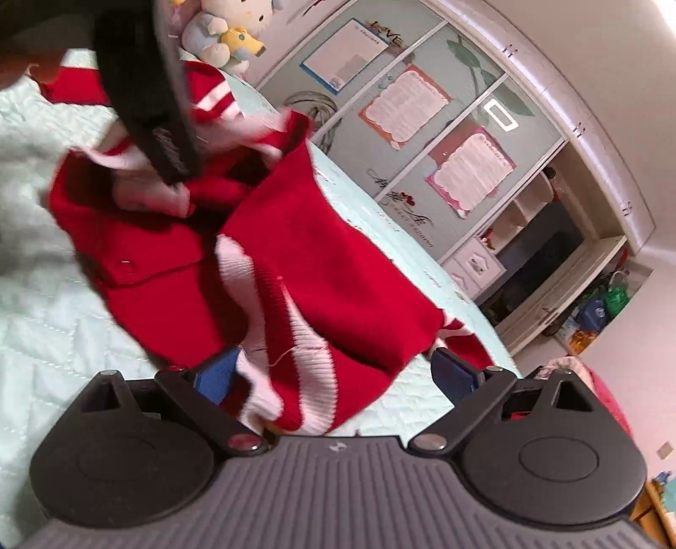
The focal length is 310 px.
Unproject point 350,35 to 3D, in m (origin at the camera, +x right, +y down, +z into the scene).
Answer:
(0.097, -1.941, 1.982)

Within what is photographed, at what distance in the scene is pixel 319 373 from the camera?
13.8cm

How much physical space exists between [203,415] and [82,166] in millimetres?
180

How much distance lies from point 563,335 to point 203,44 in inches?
129.86

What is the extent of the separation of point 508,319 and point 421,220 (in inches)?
65.97

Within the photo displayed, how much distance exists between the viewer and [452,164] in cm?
215.5

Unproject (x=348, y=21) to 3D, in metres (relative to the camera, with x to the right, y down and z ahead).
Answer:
(0.084, -2.087, 1.944)

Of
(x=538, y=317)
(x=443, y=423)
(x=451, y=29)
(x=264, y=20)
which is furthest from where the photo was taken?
(x=538, y=317)

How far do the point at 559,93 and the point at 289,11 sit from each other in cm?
221.1

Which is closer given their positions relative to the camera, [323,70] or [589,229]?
[323,70]

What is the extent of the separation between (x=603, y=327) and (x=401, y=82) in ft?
8.528

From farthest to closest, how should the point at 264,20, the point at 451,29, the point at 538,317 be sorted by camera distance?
the point at 538,317 > the point at 451,29 > the point at 264,20

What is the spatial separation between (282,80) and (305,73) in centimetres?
20.2

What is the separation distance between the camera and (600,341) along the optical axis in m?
1.858

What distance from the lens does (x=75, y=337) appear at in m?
0.089

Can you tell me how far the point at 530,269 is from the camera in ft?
10.642

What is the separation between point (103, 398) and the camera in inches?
2.53

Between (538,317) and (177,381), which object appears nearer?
(177,381)

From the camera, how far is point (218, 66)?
103.0 cm

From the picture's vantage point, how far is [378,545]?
0.115 ft

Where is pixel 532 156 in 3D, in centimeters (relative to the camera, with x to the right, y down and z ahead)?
(153.1, -95.4, 200.9)

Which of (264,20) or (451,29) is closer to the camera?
(264,20)

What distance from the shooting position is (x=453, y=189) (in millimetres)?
2202
